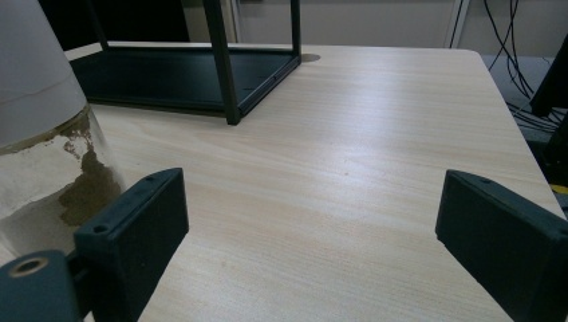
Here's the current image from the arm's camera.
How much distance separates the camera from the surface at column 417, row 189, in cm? 22.2
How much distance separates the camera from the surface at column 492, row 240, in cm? 7.6
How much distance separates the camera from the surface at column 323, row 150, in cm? 27.3
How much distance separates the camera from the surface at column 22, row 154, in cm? 11.8
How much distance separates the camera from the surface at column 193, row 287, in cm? 16.3
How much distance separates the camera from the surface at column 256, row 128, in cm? 31.7
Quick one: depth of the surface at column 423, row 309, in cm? 14.7
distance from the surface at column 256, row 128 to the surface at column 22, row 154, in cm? 21.7
